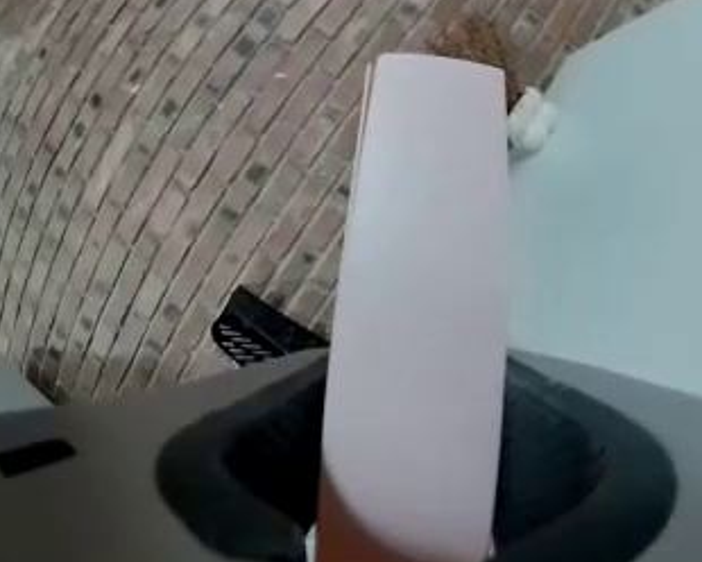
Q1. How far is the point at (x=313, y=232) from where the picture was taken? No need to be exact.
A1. Maybe 69 cm.

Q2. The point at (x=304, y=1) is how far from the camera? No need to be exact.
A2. Depth: 55 cm.

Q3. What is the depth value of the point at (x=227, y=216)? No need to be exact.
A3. The camera is 69 cm from the point at (x=227, y=216).

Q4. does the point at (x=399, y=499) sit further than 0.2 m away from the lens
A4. No

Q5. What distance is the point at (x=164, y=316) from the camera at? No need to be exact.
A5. Maybe 76 cm.

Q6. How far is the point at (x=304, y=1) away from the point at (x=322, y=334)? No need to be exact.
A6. About 70 cm.

